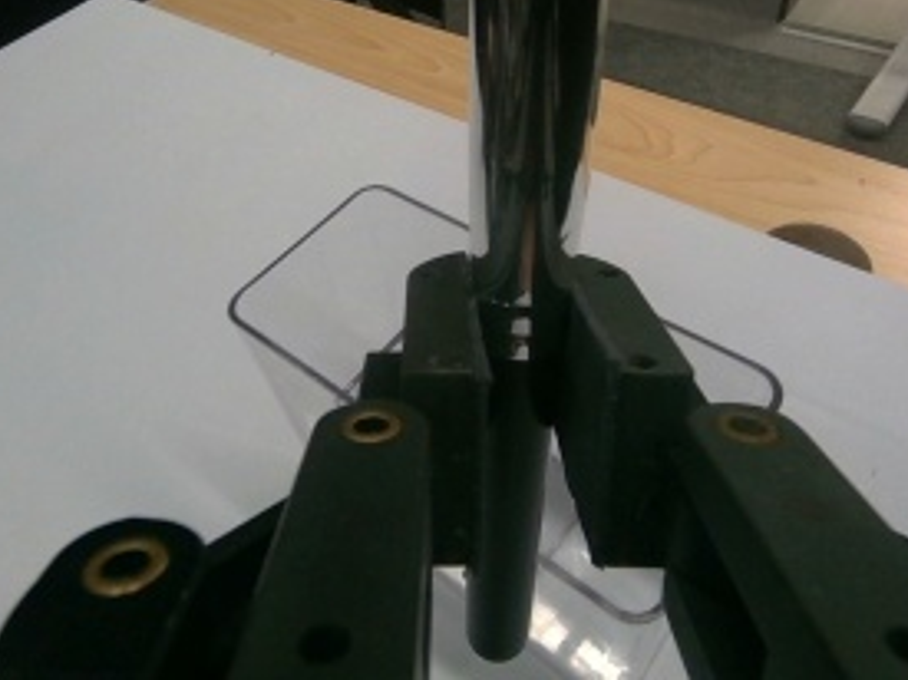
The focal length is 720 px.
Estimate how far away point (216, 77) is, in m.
0.461
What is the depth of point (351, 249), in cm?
21.9
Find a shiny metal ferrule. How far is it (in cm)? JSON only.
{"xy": [536, 11], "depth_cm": 7.4}
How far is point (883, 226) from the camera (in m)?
0.336
